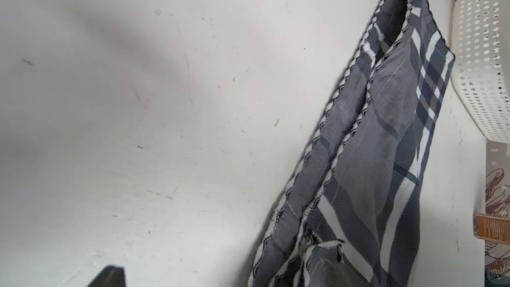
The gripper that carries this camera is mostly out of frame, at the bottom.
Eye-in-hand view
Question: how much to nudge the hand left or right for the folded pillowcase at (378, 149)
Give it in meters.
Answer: 0.160 right

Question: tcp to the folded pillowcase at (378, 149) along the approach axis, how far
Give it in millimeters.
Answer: 196

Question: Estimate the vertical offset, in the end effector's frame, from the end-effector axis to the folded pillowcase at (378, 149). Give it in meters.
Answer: 0.086 down

